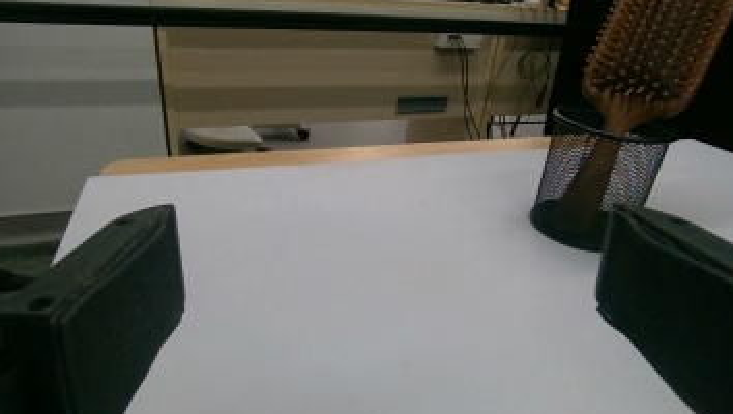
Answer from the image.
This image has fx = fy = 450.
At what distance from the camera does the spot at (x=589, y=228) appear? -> 369 mm.
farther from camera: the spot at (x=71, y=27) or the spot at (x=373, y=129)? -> The spot at (x=373, y=129).
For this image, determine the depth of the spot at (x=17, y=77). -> 1144 mm.
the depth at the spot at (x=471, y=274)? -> 329 mm.
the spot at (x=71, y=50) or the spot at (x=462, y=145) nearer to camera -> The spot at (x=462, y=145).
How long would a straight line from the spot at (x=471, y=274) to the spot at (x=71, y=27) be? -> 1304 mm.
